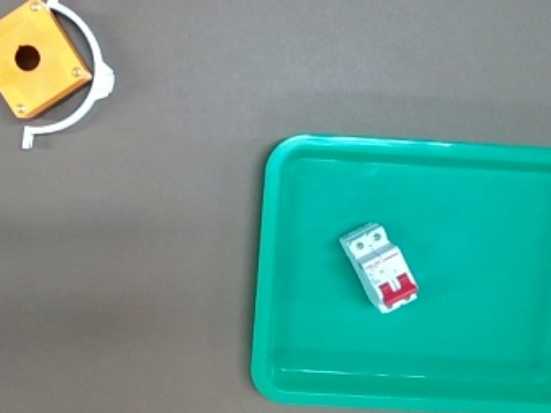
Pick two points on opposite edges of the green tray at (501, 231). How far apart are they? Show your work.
True size ~ 26.1 cm
Opposite edges: (427, 410), (443, 142)
Size in the image = sqrt((443 - 427)**2 + (410 - 142)**2) = 268 px
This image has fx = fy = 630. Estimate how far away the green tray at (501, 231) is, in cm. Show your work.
Depth = focal length * true size / size in the image = 630 * 26.1 / 268 = 61.4 cm
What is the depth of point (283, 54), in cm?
58.5
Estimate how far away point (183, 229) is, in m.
0.614
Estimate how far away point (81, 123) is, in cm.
59.8
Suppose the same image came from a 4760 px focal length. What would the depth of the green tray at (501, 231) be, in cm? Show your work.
Depth = focal length * true size / size in the image = 4760 * 26.1 / 268 = 463.6 cm
